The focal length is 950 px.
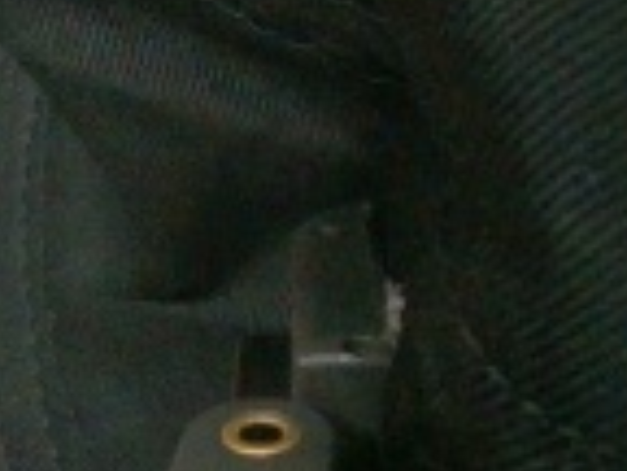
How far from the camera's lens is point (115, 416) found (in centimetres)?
14.0

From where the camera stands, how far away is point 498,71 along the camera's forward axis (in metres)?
0.059

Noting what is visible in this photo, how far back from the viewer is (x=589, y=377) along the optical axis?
60mm

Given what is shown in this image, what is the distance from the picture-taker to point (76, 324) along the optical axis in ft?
0.484

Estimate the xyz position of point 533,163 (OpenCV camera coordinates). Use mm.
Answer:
(13, -4, 58)

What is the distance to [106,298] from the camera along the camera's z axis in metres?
0.150

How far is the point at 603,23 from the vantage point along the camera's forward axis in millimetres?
57

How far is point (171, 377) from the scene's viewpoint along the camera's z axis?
0.471 ft

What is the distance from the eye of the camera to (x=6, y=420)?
0.455 ft

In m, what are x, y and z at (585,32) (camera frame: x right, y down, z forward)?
(0.016, -0.012, 0.057)

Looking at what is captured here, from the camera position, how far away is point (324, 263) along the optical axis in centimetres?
11.2
